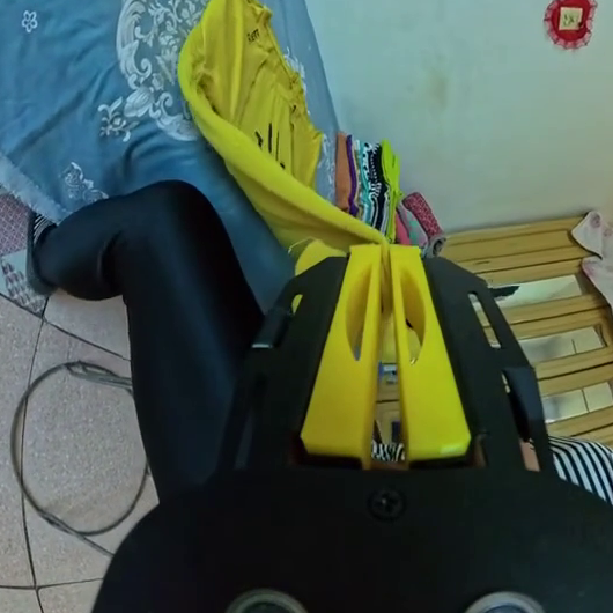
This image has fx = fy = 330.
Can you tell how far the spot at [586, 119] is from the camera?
161.6 centimetres

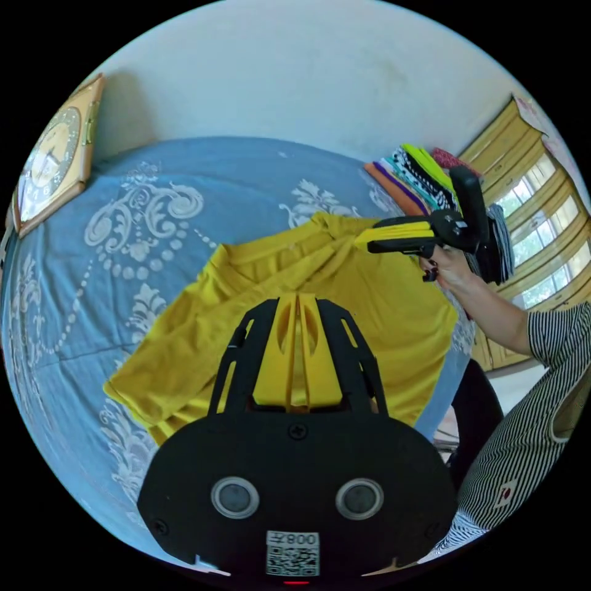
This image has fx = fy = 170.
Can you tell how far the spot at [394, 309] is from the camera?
48.6 centimetres

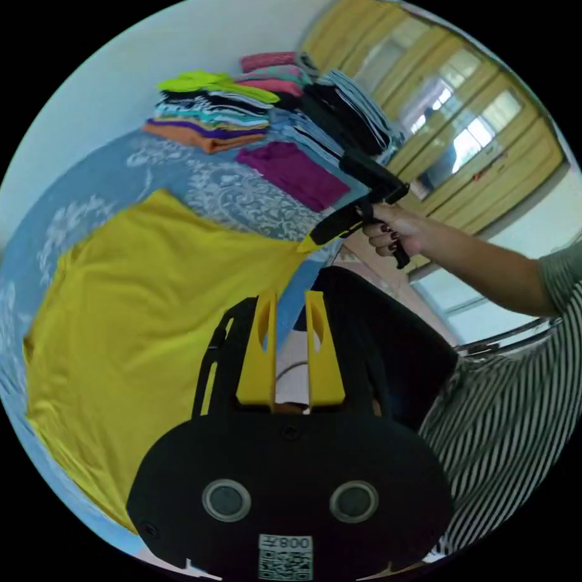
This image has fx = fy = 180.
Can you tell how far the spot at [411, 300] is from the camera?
231.9 centimetres

